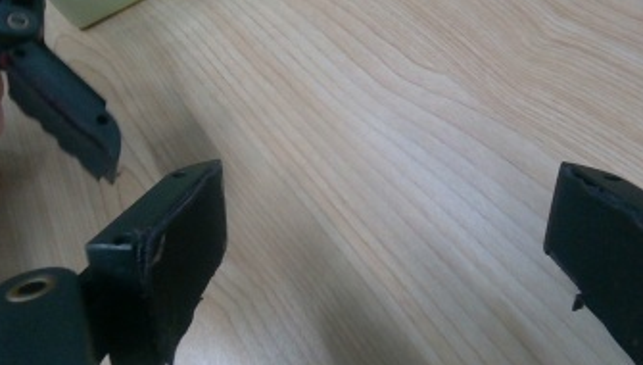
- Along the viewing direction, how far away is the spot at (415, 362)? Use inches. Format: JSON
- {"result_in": 4.7}
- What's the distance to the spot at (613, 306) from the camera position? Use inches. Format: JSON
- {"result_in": 2.9}
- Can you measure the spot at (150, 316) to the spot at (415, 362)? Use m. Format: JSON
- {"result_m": 0.081}
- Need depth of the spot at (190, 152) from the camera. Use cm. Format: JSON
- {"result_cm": 17.6}
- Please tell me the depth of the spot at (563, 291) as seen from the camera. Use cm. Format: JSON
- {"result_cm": 12.1}
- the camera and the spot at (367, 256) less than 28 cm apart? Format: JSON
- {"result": true}
